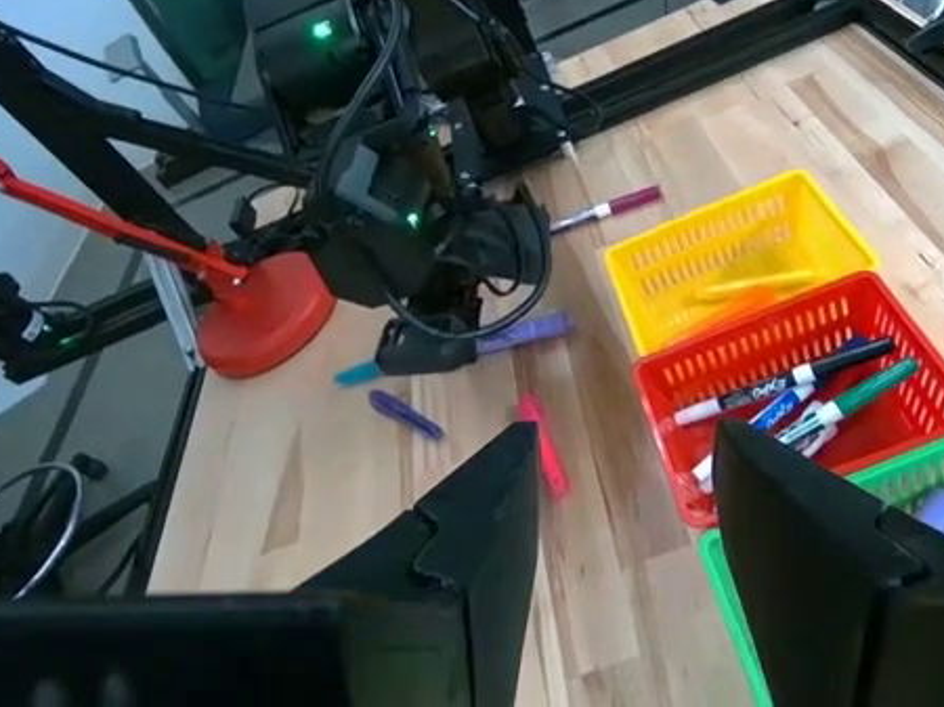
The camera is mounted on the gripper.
**Image-frame direction for moving the red basket at pixel [791, 332] into line with the gripper: left or right?
[A] left [B] right**
[A] left

**The gripper should line up with the green marker at pixel [894, 374]; which way should it move sideways?
[A] right [B] left**
[A] right

**Would advancing the gripper 0.1 m along its pointing direction leave the fingertips short of the point level with the red basket at pixel [791, 332]?
[A] Yes [B] No**
[A] Yes

